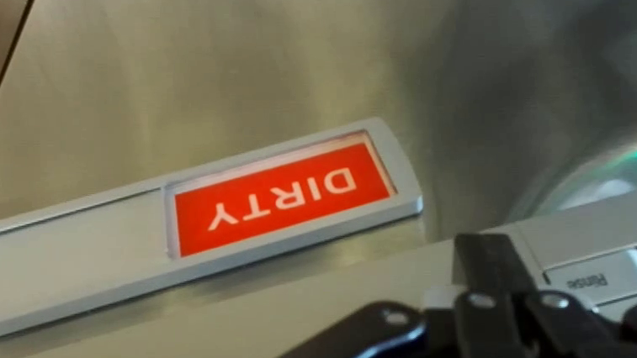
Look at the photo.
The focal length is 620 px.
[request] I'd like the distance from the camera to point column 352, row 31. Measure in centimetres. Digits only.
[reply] 31.1
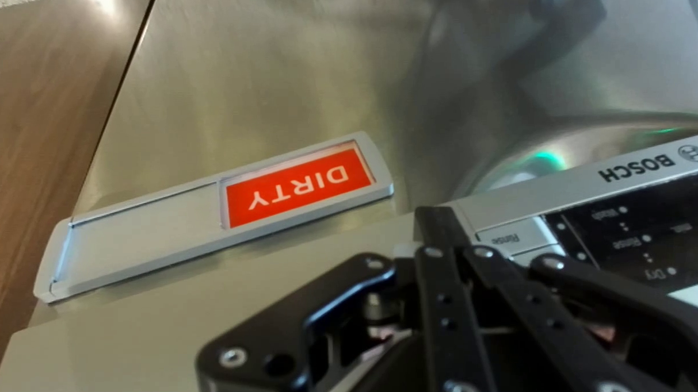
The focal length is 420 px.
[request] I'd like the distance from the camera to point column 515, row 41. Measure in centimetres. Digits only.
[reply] 30.7
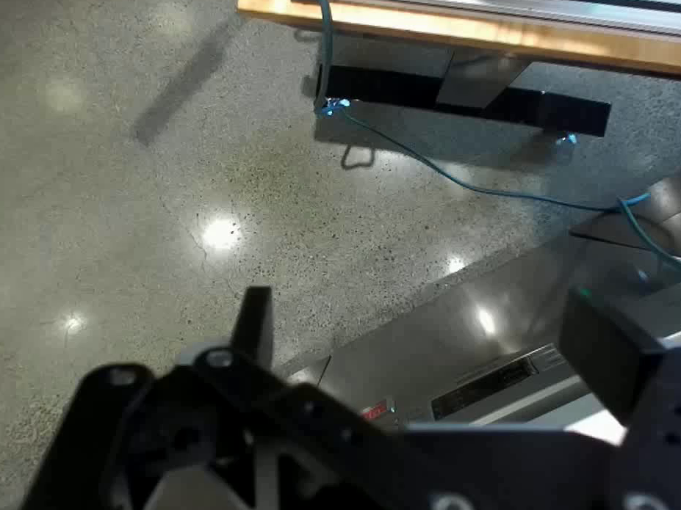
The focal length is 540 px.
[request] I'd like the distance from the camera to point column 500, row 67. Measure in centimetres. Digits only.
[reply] 95.7
